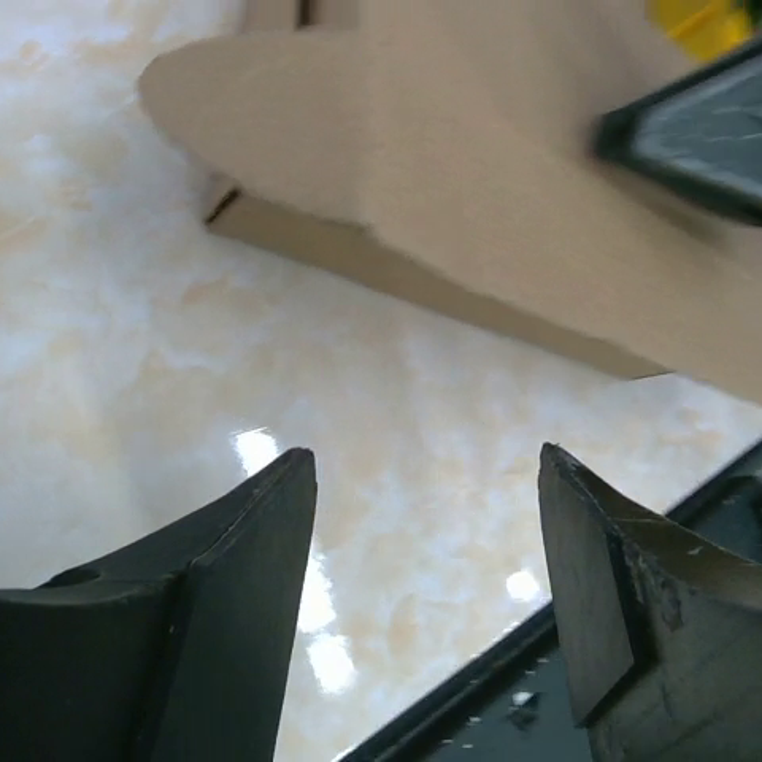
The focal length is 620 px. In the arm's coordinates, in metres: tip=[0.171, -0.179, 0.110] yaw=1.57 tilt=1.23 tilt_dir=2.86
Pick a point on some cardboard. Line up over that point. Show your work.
Cardboard: at (400, 142)
Where the gripper would land: (262, 490)
Error right in the image ≈ -0.013 m, ignoring height (the point only appears right of the landing spot because of the viewpoint)
Error up in the image ≈ 0.079 m
Image right, in the arm's axes = (cos(yaw), sin(yaw)) = (cos(1.57), sin(1.57)) = (0.001, 1.000)
Image up, in the arm's axes = (-sin(yaw), cos(yaw)) = (-1.000, 0.001)
Move = error right · image right + error up · image up = -0.013 · (0.001, 1.000) + 0.079 · (-1.000, 0.001) = (-0.079, -0.013) m
New position = tip + move = (0.171, -0.179) + (-0.079, -0.013) = (0.092, -0.192) m
Distance to move = √((-0.079)² + (-0.013)²) = 0.080 m
Already lined up (within 0.02 m)? 0.080 ≥ 0.02, so no
